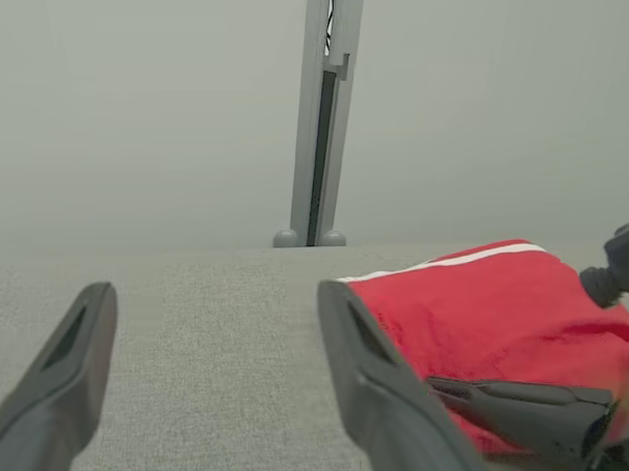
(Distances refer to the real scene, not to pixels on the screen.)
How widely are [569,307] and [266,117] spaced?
52.9 cm

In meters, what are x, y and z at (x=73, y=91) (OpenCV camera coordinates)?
(-0.333, -0.202, 0.668)

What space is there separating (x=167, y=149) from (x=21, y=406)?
0.71 meters

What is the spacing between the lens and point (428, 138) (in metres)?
0.81

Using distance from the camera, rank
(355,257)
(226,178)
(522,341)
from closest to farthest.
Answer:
(522,341)
(355,257)
(226,178)

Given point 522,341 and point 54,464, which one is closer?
point 54,464

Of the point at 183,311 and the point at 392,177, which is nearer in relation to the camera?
the point at 183,311

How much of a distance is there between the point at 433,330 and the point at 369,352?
231mm

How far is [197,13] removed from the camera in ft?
2.20

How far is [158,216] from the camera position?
30.60 inches

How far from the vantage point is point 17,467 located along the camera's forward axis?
5.7 centimetres

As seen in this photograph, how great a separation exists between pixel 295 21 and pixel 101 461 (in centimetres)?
62.9

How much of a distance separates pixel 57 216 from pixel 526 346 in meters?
0.68

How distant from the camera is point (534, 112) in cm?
82.6

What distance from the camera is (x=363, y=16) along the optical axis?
0.72m

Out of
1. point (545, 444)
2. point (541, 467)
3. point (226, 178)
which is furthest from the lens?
point (226, 178)

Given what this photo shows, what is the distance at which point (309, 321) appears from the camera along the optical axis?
0.36 metres

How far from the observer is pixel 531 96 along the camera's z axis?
815 mm

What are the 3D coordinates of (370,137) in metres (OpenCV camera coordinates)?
(0.080, -0.147, 0.793)

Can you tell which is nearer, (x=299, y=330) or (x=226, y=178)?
(x=299, y=330)

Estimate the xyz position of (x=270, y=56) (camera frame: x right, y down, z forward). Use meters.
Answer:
(-0.062, -0.250, 0.719)

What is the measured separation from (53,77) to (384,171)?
505 millimetres

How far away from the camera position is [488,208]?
88.7 centimetres
